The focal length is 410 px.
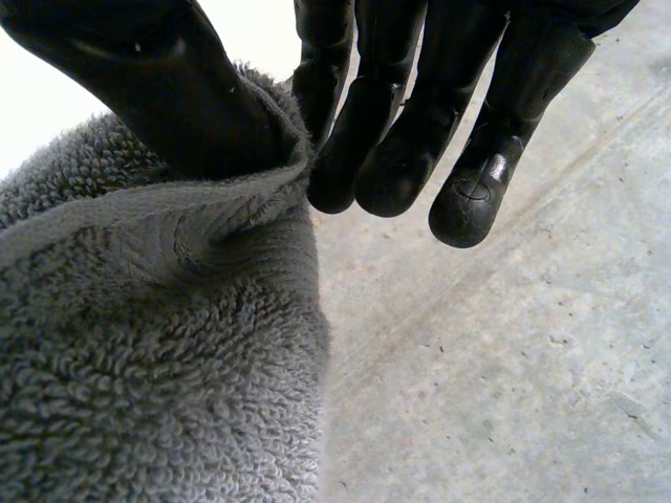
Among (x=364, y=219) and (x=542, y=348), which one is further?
(x=364, y=219)

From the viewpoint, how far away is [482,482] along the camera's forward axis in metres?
0.600

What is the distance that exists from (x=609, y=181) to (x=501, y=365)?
1.171 ft

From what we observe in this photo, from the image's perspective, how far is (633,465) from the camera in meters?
0.558

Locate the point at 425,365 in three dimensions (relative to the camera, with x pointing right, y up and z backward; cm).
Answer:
(15.2, -19.1, -67.2)

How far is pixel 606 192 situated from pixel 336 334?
1.685 feet

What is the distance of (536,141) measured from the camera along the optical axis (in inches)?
29.18

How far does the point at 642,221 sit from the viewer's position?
65.0cm

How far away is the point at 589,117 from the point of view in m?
0.727

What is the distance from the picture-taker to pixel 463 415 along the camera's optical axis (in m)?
0.634

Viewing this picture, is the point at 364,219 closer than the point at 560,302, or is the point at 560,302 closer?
the point at 560,302

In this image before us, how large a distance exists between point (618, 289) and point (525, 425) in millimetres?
253

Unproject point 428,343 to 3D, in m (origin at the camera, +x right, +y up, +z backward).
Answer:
(0.159, -0.157, -0.681)

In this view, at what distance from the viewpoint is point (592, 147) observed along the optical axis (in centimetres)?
70.9

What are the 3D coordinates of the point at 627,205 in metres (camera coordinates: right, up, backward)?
(0.480, 0.068, -0.664)

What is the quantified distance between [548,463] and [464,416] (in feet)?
0.413

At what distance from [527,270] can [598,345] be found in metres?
0.147

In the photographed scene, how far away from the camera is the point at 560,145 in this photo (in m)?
0.725

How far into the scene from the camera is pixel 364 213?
0.784 metres

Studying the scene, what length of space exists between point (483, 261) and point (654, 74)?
45.6cm

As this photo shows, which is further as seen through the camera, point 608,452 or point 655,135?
point 655,135
